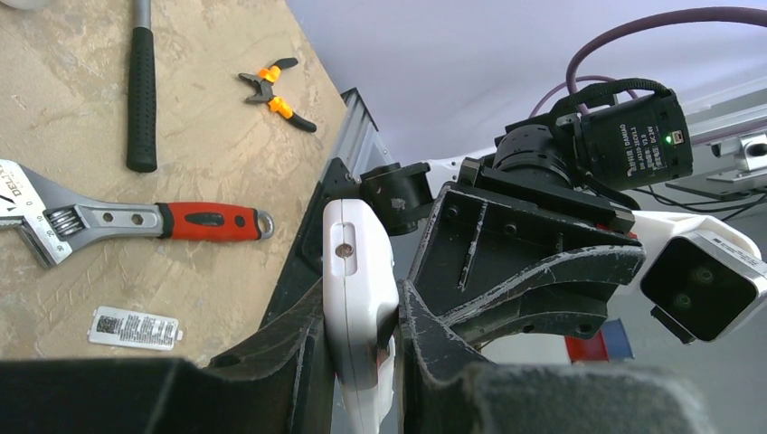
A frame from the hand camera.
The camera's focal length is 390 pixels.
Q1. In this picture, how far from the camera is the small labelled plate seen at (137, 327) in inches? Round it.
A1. 11 inches.

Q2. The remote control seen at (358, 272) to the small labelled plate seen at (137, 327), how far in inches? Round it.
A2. 10 inches.

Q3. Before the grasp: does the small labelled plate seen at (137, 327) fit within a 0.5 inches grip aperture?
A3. No.

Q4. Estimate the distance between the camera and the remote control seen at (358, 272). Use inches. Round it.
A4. 4 inches.

